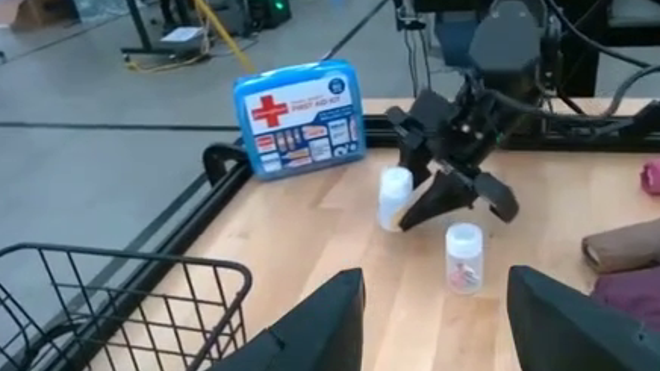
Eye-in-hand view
> Checking: how far is the spot at pixel (28, 132) from my camera right now? [m] Leave out the unit.
3.52
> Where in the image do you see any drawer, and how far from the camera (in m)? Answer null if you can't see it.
null
> Does this frame include the vial? Write 1 for yes and 0 for no.
1
